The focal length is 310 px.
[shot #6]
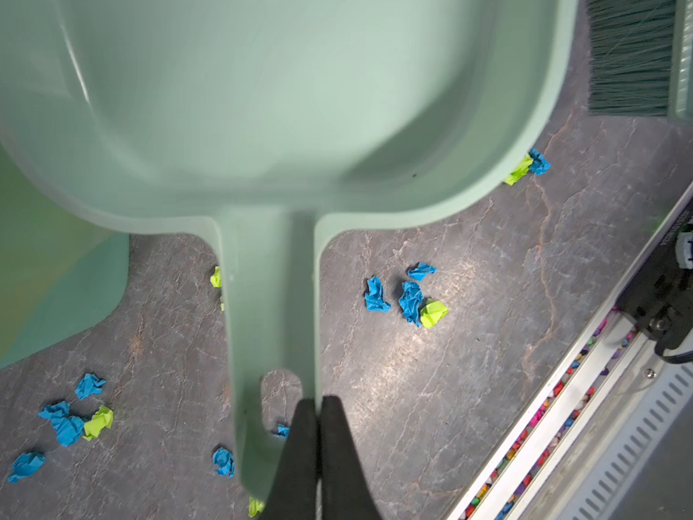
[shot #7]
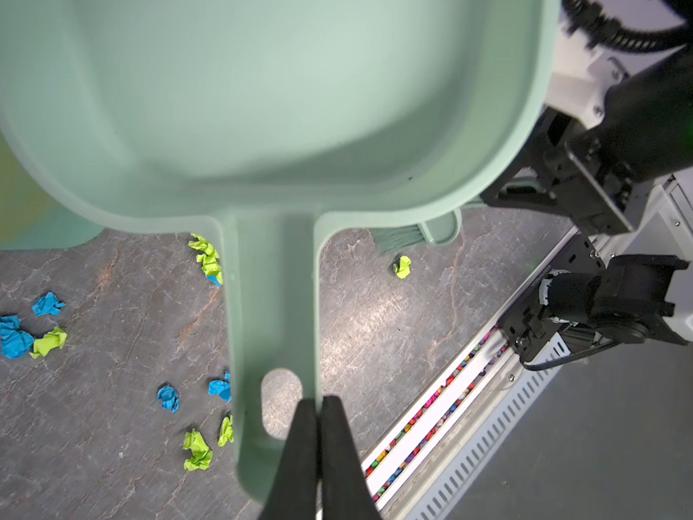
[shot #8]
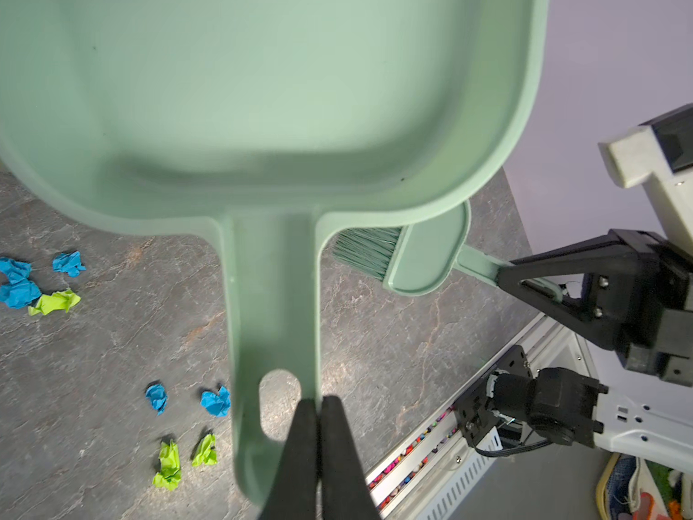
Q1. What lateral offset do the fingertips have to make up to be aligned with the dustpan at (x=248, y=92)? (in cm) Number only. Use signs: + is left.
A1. +1.9

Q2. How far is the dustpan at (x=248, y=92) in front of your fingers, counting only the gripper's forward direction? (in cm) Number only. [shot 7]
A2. 4.1

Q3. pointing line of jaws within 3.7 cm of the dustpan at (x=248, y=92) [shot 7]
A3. No.

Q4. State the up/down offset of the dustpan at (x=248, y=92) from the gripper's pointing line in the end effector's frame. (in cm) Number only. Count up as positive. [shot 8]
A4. +8.4

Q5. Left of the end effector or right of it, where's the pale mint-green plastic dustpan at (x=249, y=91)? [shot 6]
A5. left

